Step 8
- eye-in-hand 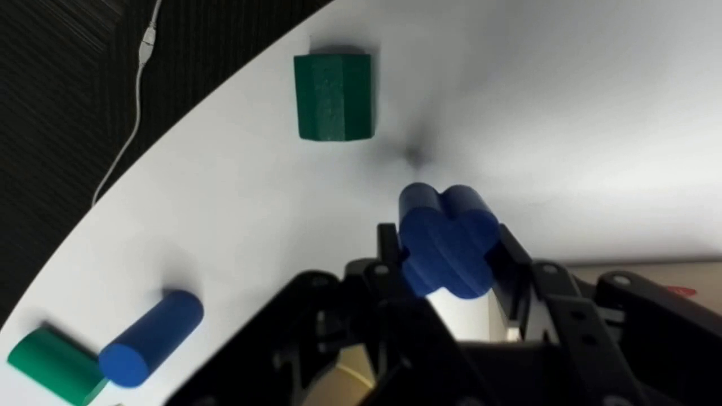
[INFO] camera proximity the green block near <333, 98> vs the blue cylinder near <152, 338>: The green block.
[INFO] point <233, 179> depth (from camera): 24.7 cm.
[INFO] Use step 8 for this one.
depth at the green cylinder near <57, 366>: 28.9 cm.
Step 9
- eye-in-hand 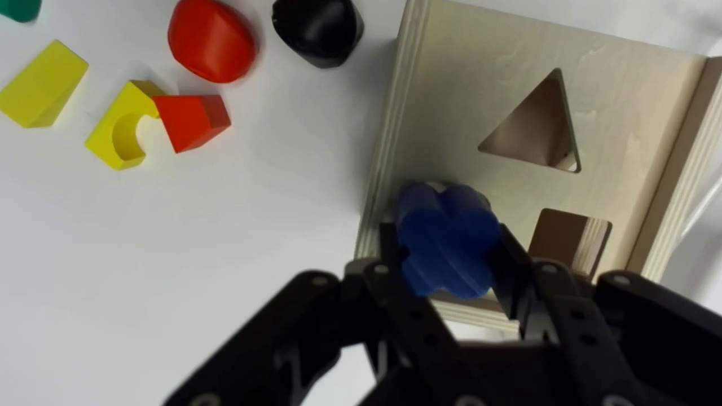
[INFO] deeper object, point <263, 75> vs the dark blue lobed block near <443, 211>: Point <263, 75>.
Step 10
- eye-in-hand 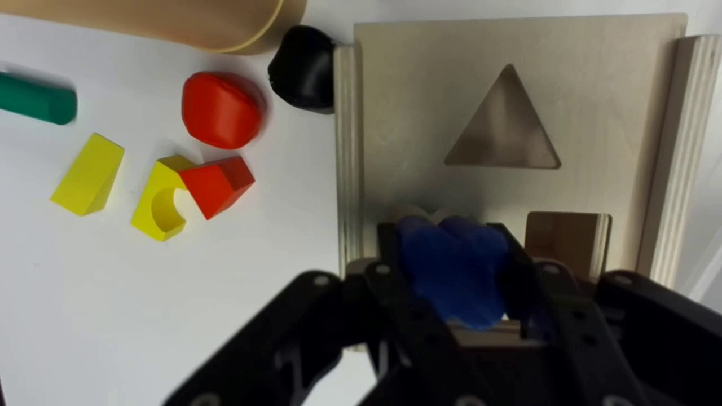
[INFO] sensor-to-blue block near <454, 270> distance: 14.3 cm.
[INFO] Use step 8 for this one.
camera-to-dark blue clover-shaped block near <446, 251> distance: 14.8 cm.
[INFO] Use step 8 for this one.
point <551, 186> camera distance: 22.6 cm.
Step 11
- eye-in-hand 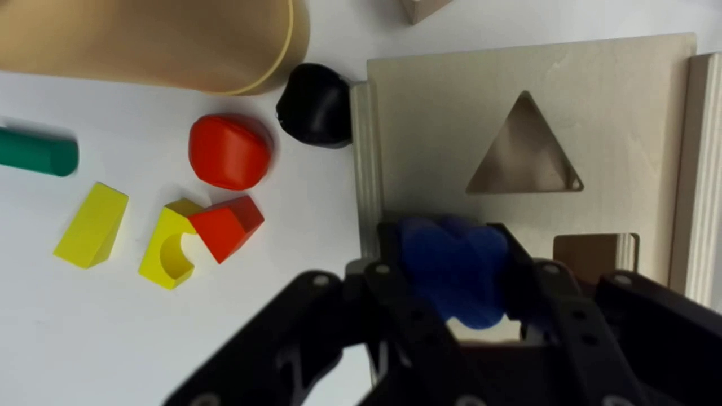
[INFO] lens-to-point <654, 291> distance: 11.3 cm.
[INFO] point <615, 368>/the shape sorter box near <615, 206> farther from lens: The shape sorter box near <615, 206>.
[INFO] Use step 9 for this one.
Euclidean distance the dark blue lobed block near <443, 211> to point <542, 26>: 8.8 cm.
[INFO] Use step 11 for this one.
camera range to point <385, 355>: 10.4 cm.
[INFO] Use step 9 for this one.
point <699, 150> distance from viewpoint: 17.8 cm.
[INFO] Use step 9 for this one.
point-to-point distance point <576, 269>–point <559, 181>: 4.8 cm.
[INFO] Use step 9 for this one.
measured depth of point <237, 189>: 32.9 cm.
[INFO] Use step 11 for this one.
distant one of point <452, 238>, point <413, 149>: Point <413, 149>.
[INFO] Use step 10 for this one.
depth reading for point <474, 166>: 18.2 cm.
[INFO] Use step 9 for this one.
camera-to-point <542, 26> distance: 17.1 cm.
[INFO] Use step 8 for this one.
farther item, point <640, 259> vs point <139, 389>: Point <139, 389>.
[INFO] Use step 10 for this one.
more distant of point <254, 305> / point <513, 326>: Point <254, 305>.
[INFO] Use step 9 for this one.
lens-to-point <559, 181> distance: 18.9 cm.
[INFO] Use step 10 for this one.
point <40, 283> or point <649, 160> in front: Point <649, 160>.
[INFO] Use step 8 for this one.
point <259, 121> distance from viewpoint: 23.2 cm.
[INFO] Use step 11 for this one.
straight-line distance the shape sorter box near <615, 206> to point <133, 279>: 35.1 cm.
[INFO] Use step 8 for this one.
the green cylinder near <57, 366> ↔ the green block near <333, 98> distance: 27.7 cm.
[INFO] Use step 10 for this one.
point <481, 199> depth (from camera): 18.6 cm.
